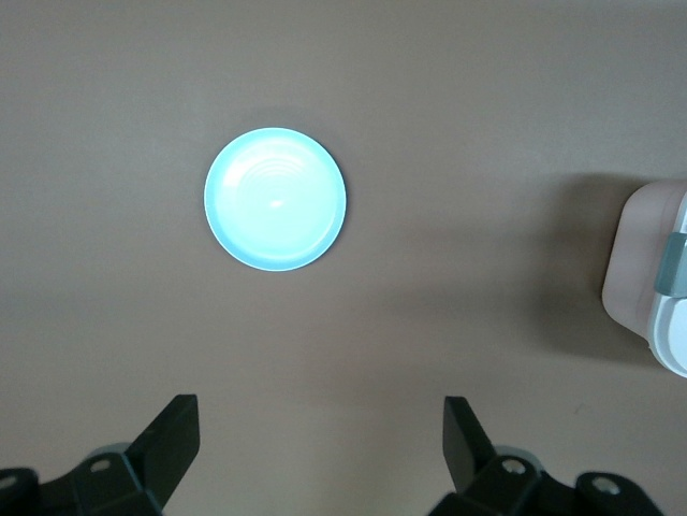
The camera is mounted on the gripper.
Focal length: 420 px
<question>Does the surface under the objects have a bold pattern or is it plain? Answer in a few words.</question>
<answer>Plain, with no bold pattern</answer>
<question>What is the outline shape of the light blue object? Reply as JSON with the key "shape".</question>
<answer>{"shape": "circle"}</answer>
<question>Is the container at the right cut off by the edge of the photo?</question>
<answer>Yes, part of the container is outside the photo.</answer>
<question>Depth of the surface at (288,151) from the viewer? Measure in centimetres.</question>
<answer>54.3</answer>
